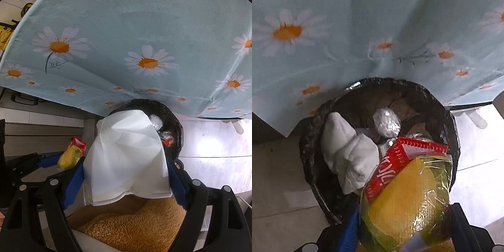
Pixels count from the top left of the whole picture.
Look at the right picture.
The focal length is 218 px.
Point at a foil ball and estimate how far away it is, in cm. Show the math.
Pixel: (386, 123)
Endpoints: (374, 126), (400, 121)
Apparent size = √((400 − 374)² + (126 − 121)²) = 26 px
Real size ≈ 4.9 cm
Depth = focal length × real size / apparent size = 218 × 4.9 / 26 = 41.1 cm
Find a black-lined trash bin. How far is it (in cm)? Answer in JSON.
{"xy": [310, 144], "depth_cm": 27.0}
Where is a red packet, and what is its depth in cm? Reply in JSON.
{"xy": [403, 166], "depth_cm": 11.7}
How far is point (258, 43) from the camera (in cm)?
11.9
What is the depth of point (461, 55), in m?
0.234
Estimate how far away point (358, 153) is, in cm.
33.0
